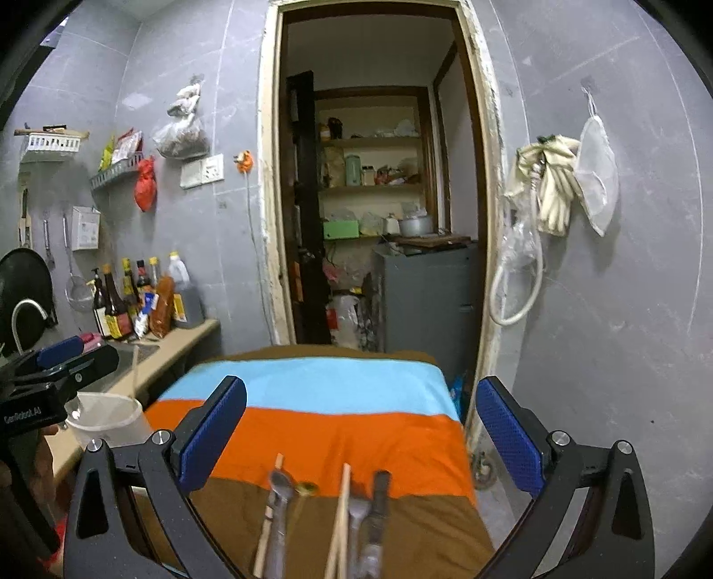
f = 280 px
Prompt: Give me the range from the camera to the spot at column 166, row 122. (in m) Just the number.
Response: 0.650

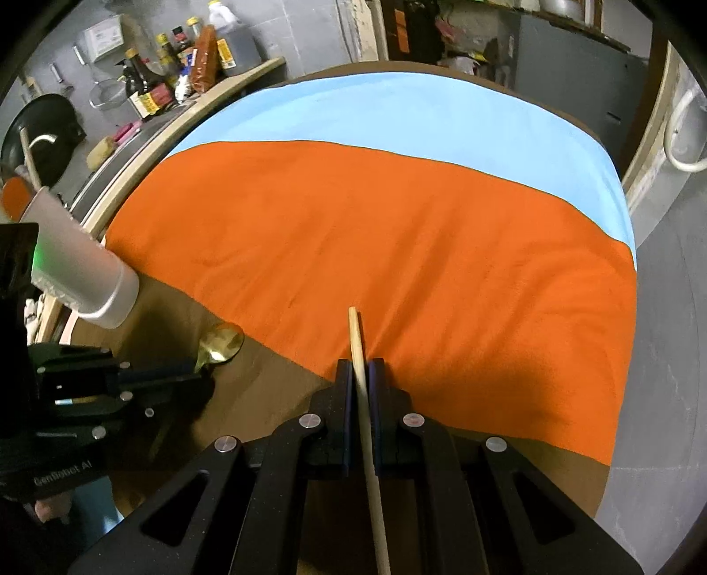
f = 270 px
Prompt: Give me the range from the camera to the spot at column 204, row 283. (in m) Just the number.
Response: 0.157

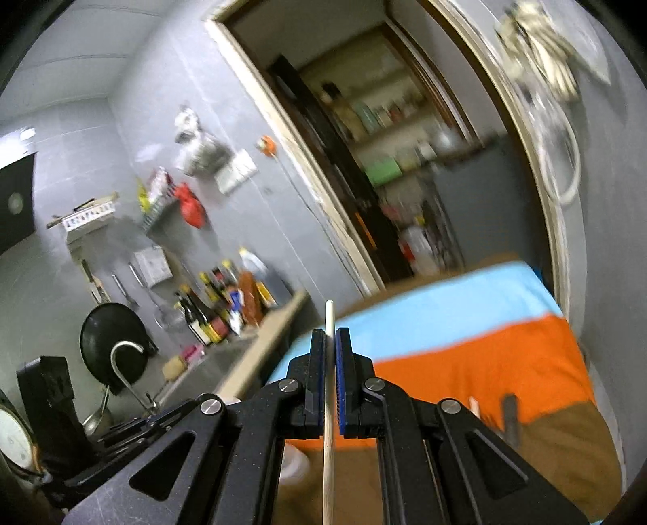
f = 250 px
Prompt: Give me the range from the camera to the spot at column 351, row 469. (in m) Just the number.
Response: 0.221

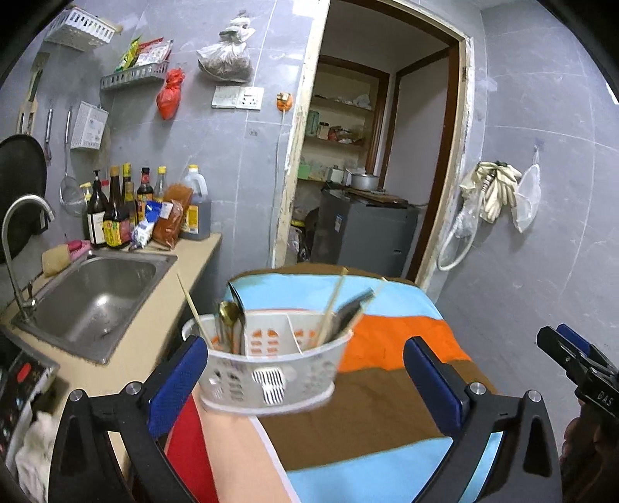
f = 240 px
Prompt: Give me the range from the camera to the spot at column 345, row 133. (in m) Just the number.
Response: 1.906

